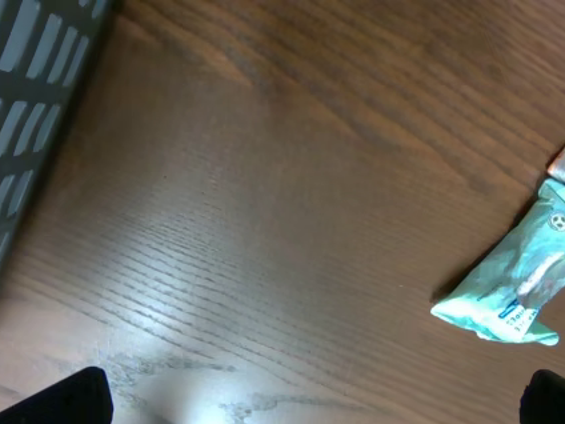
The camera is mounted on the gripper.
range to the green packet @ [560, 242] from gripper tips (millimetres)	252
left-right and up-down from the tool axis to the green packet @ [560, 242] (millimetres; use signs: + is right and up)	163, -53
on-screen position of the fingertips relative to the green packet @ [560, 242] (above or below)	below
